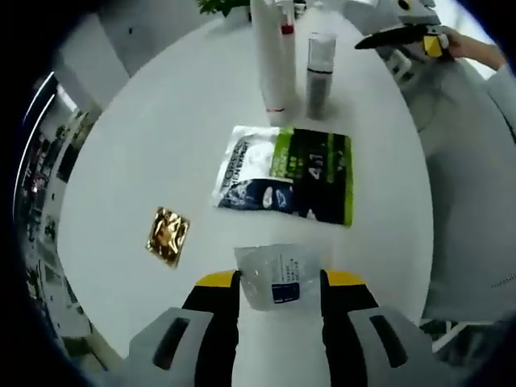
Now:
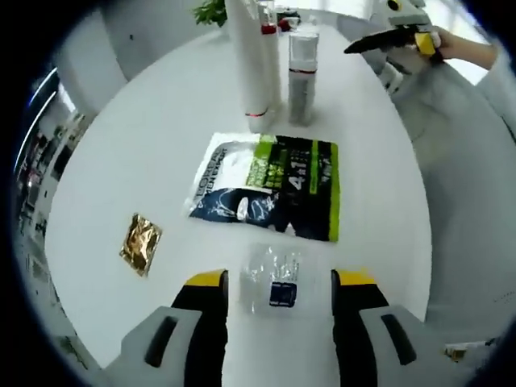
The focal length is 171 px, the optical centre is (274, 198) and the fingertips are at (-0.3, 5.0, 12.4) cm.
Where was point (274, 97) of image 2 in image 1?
[292, 92]
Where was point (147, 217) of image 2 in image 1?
[173, 210]
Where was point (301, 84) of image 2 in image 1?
[318, 83]
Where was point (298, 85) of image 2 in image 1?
[316, 84]
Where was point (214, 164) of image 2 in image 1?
[238, 157]
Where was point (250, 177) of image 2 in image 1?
[272, 168]
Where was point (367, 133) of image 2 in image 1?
[377, 125]
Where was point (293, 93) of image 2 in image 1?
[311, 90]
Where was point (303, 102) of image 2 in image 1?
[320, 99]
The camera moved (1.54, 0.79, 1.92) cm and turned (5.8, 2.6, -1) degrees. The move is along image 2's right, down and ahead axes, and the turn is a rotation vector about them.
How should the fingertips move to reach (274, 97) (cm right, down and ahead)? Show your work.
Same point in image 1: (292, 92)
Lens distortion: too large to triangulate
Estimated depth ≈ 18.8 cm
Right of the camera ≈ 0.0 cm
Down from the camera ≈ -12.7 cm
Offset = (right, down, depth) - fingertips = (0.0, -12.7, 18.8) - (-0.3, 5.0, 12.4) = (0.3, -17.7, 6.4) cm
Between the fingers? no
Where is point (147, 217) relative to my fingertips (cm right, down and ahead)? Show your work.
Same point in image 1: (173, 210)
Lens distortion: too large to triangulate
Estimated depth ≈ 16.7 cm
Right of the camera ≈ -15.7 cm
Down from the camera ≈ 2.3 cm
Offset = (right, down, depth) - fingertips = (-15.7, 2.3, 16.7) - (-0.3, 5.0, 12.4) = (-15.4, -2.7, 4.3) cm
Between the fingers? no
